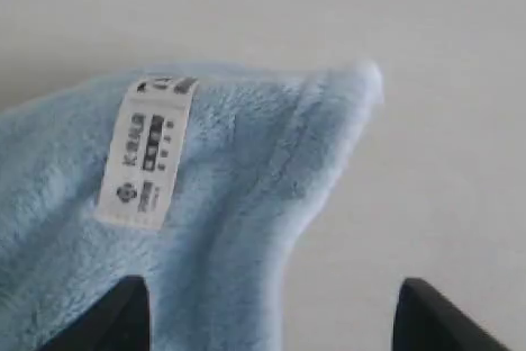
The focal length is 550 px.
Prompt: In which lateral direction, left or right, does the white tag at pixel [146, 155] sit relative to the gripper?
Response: left

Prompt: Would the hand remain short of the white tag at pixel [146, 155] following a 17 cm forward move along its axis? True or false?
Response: False

